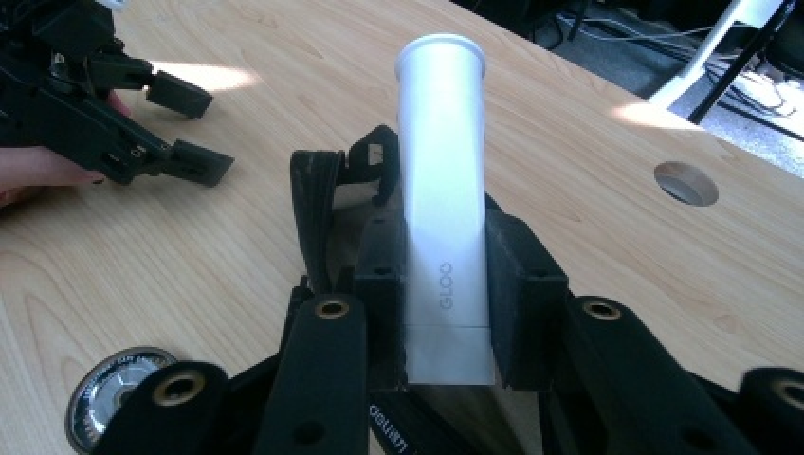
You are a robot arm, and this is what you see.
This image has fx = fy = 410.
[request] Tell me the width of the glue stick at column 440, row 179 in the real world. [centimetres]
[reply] about 2.1 cm
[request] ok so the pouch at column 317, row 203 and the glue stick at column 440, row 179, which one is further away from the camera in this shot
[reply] the pouch
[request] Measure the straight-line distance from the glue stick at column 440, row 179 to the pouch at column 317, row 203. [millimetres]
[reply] about 95 mm
